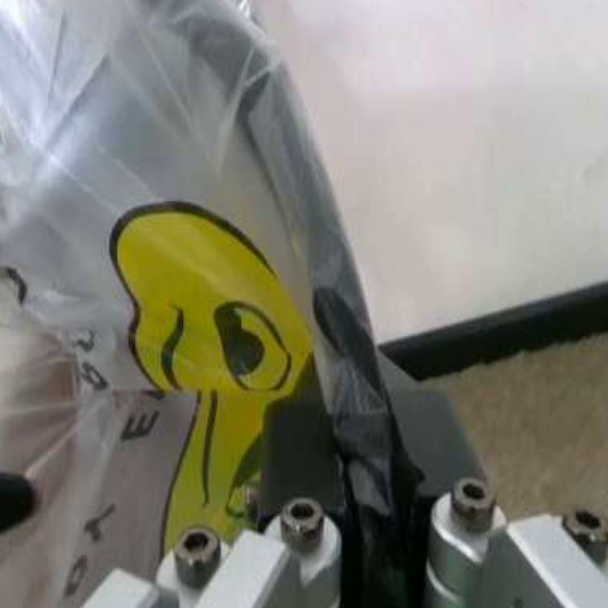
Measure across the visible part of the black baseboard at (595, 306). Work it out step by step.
Real span ≈ 4.4 cm
Edge pixels: (590, 288), (602, 331)
Apparent span = √((602 - 590)² + (331 - 288)²) = 45 px
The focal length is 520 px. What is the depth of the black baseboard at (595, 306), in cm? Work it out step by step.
Depth = focal length × real span / apparent span = 520 × 4.4 / 45 = 50.8 cm
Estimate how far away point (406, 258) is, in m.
0.469
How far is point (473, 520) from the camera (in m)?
0.085
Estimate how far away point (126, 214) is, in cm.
12.9
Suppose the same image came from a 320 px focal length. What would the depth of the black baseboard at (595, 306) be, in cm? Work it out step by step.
Depth = focal length × real span / apparent span = 320 × 4.4 / 45 = 31.3 cm
